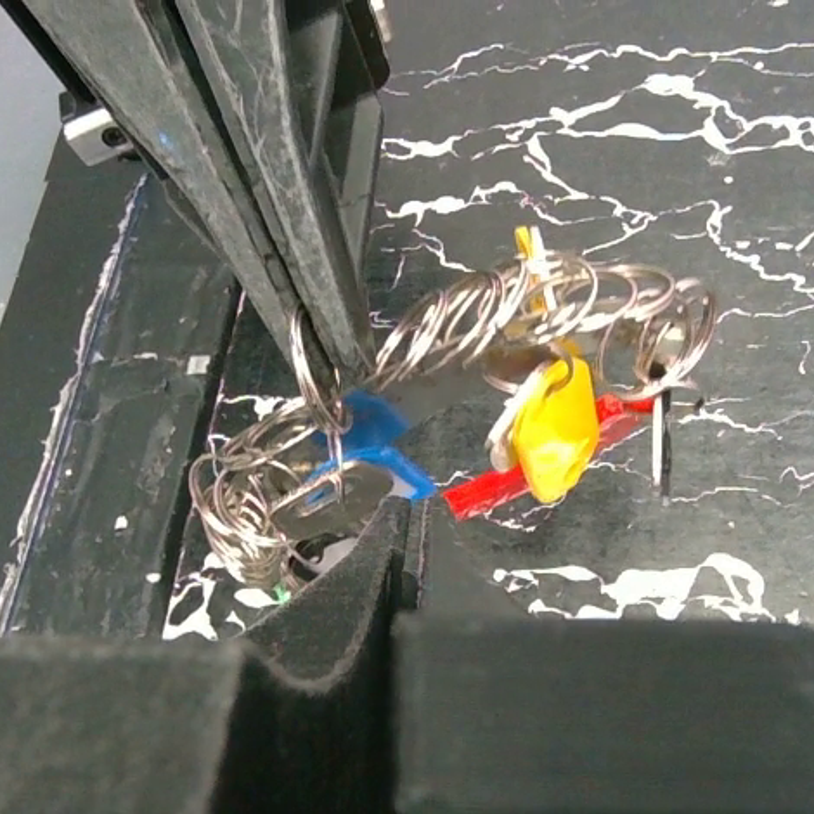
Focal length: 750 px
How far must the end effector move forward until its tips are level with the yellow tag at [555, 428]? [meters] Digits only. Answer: 0.016
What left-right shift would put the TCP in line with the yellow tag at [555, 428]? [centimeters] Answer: right by 2.9
